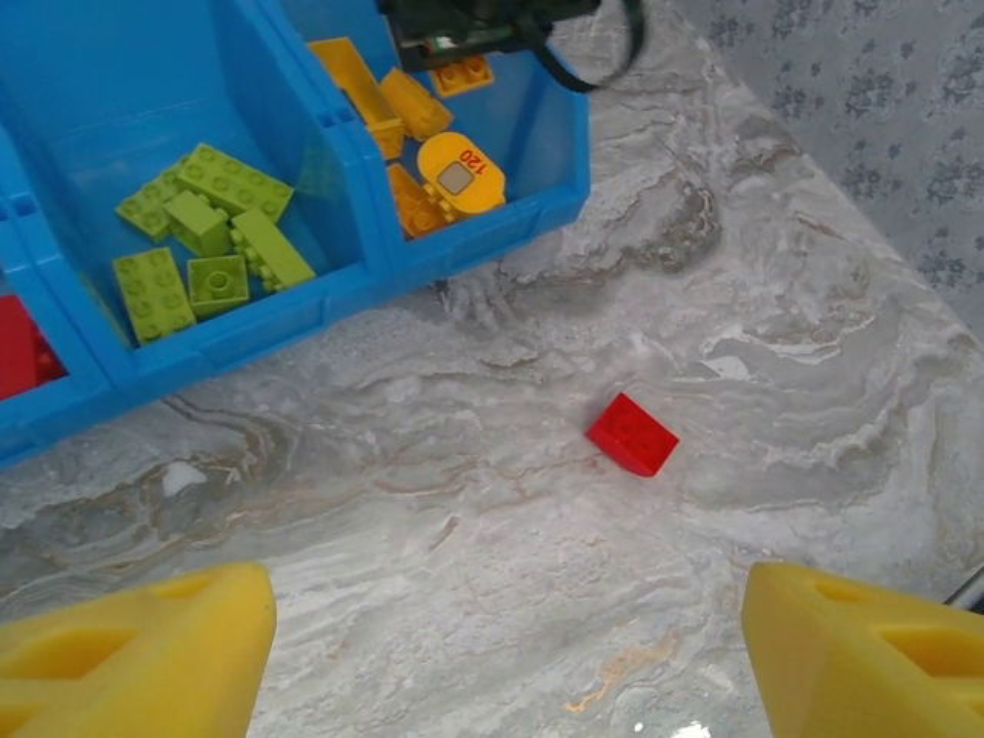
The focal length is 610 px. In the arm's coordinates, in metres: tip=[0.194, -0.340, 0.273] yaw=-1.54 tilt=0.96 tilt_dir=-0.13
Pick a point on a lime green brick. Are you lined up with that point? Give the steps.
Lime green brick: at (148, 277)
Going straight down, the gripper lands at: (397, 665)
Gap right in the picture ≈ -0.163 m
Gap up in the picture ≈ 0.201 m
Picture right, in the arm's axes = (cos(yaw), sin(yaw)) = (cos(-1.54), sin(-1.54)) = (0.031, -1.000)
Picture up, in the arm's axes = (-sin(yaw), cos(yaw)) = (1.000, 0.031)
Move = gap right * picture right + gap up * picture up = -0.163 * (0.031, -1.000) + 0.201 * (1.000, 0.031) = (0.196, 0.169) m
New position = tip + move = (0.194, -0.340) + (0.196, 0.169) = (0.390, -0.171) m
Distance to move = sqrt(0.196^2 + 0.169^2) = 0.259 m
Lined up (within 0.02 m)? 0.259 >= 0.02, so no
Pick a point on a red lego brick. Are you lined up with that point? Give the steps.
Red lego brick: at (626, 431)
Going straight down, the gripper lands at: (397, 665)
Gap right in the picture ≈ 0.128 m
Gap up in the picture ≈ 0.131 m
Picture right, in the arm's axes = (cos(yaw), sin(yaw)) = (cos(-1.54), sin(-1.54)) = (0.031, -1.000)
Picture up, in the arm's axes = (-sin(yaw), cos(yaw)) = (1.000, 0.031)
Move = gap right * picture right + gap up * picture up = 0.128 * (0.031, -1.000) + 0.131 * (1.000, 0.031) = (0.135, -0.124) m
New position = tip + move = (0.194, -0.340) + (0.135, -0.124) = (0.329, -0.464) m
Distance to move = sqrt(0.135^2 + (-0.124)^2) = 0.183 m
Lined up (within 0.02 m)? 0.183 >= 0.02, so no
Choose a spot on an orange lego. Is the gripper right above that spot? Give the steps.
Orange lego: at (466, 76)
Going straight down, the gripper lands at: (397, 665)
Gap right in the picture ≈ 0.005 m
Gap up in the picture ≈ 0.276 m
Picture right, in the arm's axes = (cos(yaw), sin(yaw)) = (cos(-1.54), sin(-1.54)) = (0.031, -1.000)
Picture up, in the arm's axes = (-sin(yaw), cos(yaw)) = (1.000, 0.031)
Move = gap right * picture right + gap up * picture up = 0.005 * (0.031, -1.000) + 0.276 * (1.000, 0.031) = (0.276, 0.004) m
New position = tip + move = (0.194, -0.340) + (0.276, 0.004) = (0.470, -0.336) m
Distance to move = sqrt(0.276^2 + 0.004^2) = 0.276 m
Lined up (within 0.02 m)? 0.276 >= 0.02, so no
